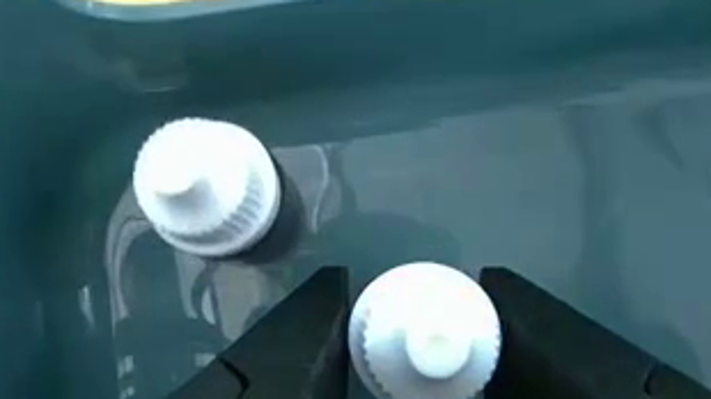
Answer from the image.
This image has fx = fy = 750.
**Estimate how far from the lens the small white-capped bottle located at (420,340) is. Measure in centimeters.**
8.1 centimeters.

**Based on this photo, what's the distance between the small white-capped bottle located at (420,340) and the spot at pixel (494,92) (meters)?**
0.063 meters.

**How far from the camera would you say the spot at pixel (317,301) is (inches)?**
3.6 inches.

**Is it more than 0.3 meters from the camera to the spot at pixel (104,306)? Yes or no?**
No.

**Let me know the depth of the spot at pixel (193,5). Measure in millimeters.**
94 millimeters.

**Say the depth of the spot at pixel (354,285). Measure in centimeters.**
12.8 centimeters.

